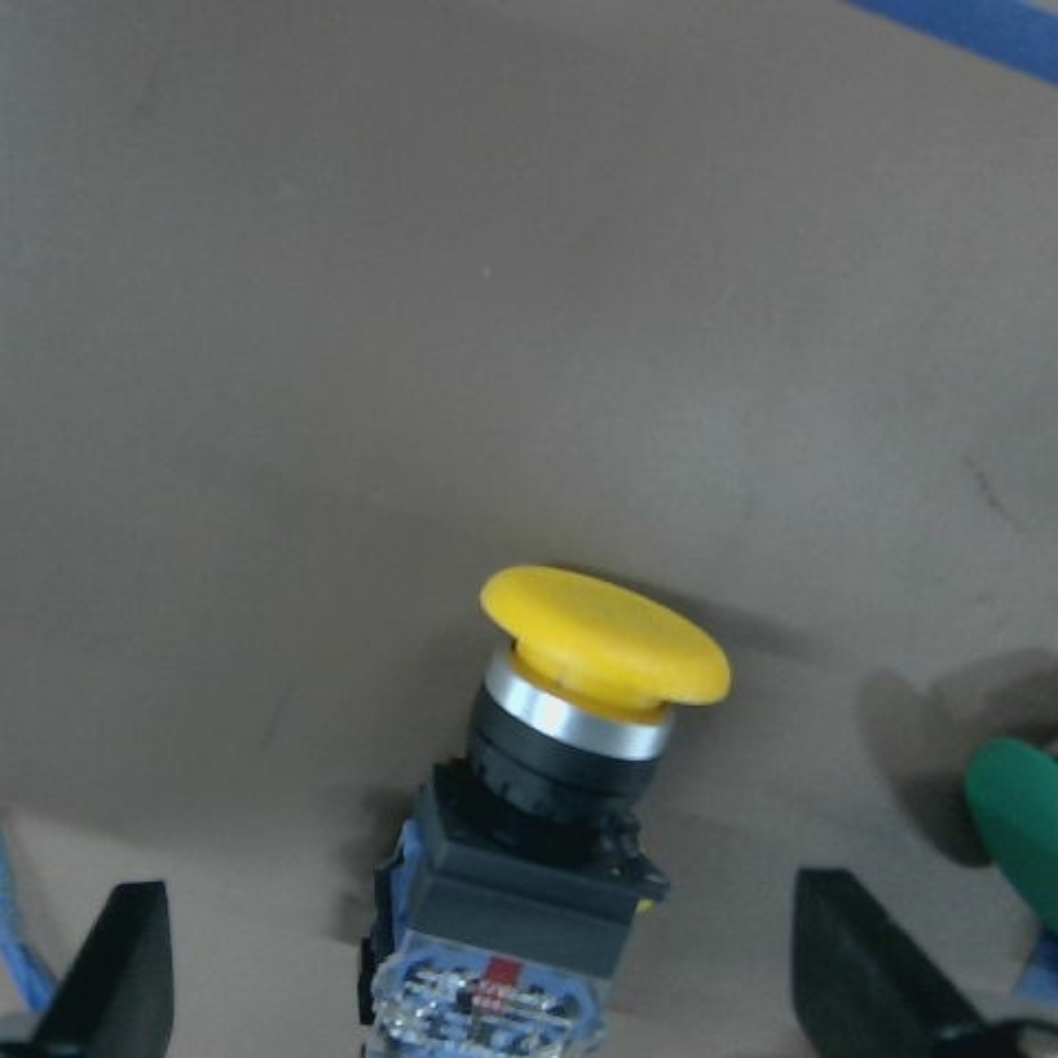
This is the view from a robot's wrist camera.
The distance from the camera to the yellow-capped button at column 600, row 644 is 14 centimetres.
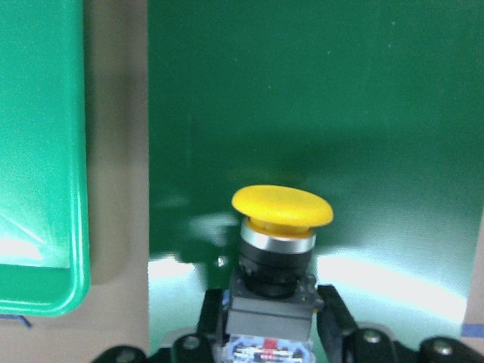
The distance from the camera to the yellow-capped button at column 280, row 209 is 13 centimetres.
